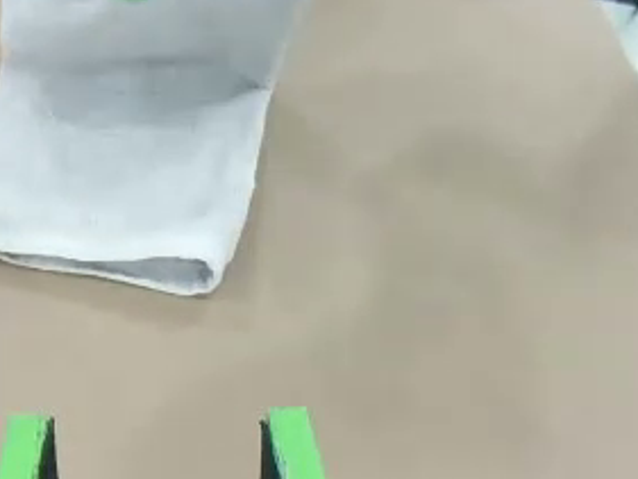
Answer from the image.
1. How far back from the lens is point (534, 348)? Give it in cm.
48.1
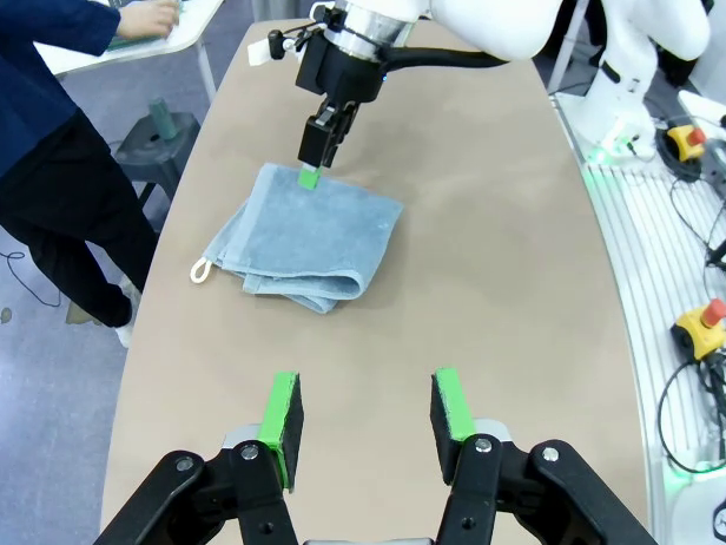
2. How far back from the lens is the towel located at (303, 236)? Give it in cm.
52.5
